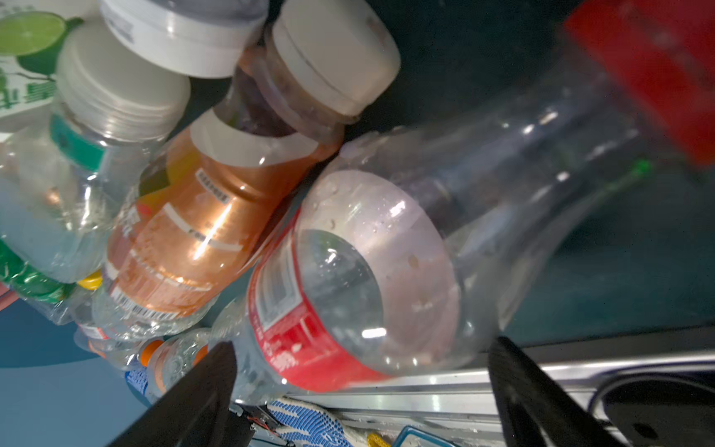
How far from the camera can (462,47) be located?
73 mm

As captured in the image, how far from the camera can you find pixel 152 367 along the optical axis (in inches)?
12.04

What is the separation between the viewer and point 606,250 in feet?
0.309

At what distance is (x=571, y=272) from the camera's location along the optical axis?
0.104 m

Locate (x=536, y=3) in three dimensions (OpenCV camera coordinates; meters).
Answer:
(0.042, -0.049, 0.063)

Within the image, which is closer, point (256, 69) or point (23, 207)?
point (256, 69)

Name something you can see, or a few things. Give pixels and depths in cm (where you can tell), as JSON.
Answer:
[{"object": "brown bottle", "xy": [194, 233], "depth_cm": 8.8}, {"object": "clear red-labelled bottle", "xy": [341, 276]}]

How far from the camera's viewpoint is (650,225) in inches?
3.33

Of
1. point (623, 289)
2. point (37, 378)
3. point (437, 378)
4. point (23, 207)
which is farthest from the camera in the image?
point (37, 378)

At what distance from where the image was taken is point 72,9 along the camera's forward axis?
0.258 feet

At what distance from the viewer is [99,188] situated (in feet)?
0.400

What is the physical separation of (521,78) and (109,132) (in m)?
0.139

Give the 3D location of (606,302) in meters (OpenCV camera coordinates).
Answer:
(0.090, 0.026, 0.106)

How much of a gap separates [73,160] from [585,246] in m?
0.196

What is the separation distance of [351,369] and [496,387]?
5.2 cm

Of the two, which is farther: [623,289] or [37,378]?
[37,378]

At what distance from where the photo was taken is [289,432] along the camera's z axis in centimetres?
38.2

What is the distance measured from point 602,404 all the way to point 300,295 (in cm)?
13.9
